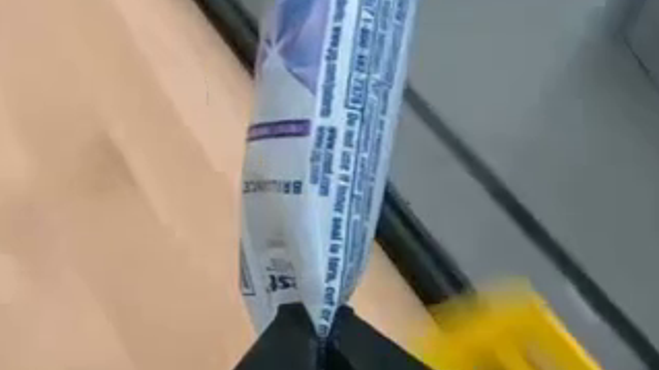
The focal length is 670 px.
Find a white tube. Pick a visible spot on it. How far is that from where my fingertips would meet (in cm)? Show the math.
Where the fingertips would meet: at (310, 330), depth: about 10.9 cm
White tube: at (335, 36), depth: about 10.3 cm
Ahead = object depth - fingertip depth = 10.3 - 10.9 = -0.6 cm
Right of the fingertips: about 0.3 cm
Down from the fingertips: about -4.6 cm
Distance = sqrt(ahead^2 + right^2 + down^2) = sqrt((-0.6)^2 + 0.3^2 + (-4.6)^2) = 4.6 cm
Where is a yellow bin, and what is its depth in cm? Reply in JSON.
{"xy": [500, 348], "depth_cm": 31.2}
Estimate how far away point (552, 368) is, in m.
0.301
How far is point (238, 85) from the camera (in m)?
0.449
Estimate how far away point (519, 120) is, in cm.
198.1
